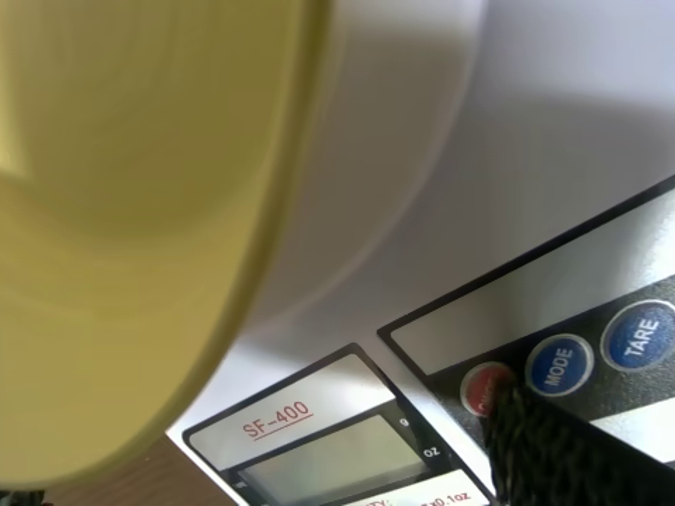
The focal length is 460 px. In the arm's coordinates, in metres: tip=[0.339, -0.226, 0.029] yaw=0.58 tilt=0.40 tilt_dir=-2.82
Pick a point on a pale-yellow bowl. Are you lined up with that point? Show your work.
Pale-yellow bowl: at (34, 211)
Going straight down, the gripper lands at: (297, 373)
Error right in the image ≈ -0.053 m
Error up in the image ≈ 0.040 m
Image right, in the arm's axes = (cos(yaw), sin(yaw)) = (cos(0.58), sin(0.58)) = (0.836, 0.548)
Image up, in the arm's axes = (-sin(yaw), cos(yaw)) = (-0.548, 0.836)
Move = error right × image right + error up × image up = -0.053 × (0.836, 0.548) + 0.040 × (-0.548, 0.836) = (-0.066, 0.004) m
Target = tip + move = (0.339, -0.226) + (-0.066, 0.004) = (0.273, -0.222) m
Length of the move = √((-0.066)² + 0.004²) = 0.066 m
Lined up (within 0.02 m)? 0.066 ≥ 0.02, so no
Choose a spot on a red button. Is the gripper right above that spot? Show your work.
Red button: at (483, 385)
Going straight down, the gripper lands at: (297, 373)
Error right in the image ≈ 0.040 m
Error up in the image ≈ 0.007 m (as if seen from straight overhead; perspective puts the point's pixel below the landing spot)
Image right, in the arm's axes = (cos(yaw), sin(yaw)) = (cos(0.58), sin(0.58)) = (0.836, 0.548)
Image up, in the arm's axes = (-sin(yaw), cos(yaw)) = (-0.548, 0.836)
Move = error right × image right + error up × image up = 0.040 × (0.836, 0.548) + 0.007 × (-0.548, 0.836) = (0.030, 0.028) m
Target = tip + move = (0.339, -0.226) + (0.030, 0.028) = (0.369, -0.198) m
Length of the move = √(0.030² + 0.028²) = 0.041 m
Lined up (within 0.02 m)? 0.041 ≥ 0.02, so no
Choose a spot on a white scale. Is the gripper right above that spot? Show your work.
White scale: at (499, 167)
Going straight down, the gripper lands at: (297, 373)
Error right in the image ≈ 0.035 m
Error up in the image ≈ 0.052 m
Image right, in the arm's axes = (cos(yaw), sin(yaw)) = (cos(0.58), sin(0.58)) = (0.836, 0.548)
Image up, in the arm's axes = (-sin(yaw), cos(yaw)) = (-0.548, 0.836)
Move = error right × image right + error up × image up = 0.035 × (0.836, 0.548) + 0.052 × (-0.548, 0.836) = (0.001, 0.063) m
Target = tip + move = (0.339, -0.226) + (0.001, 0.063) = (0.340, -0.163) m
Length of the move = √(0.001² + 0.063²) = 0.063 m
Lined up (within 0.02 m)? 0.063 ≥ 0.02, so no
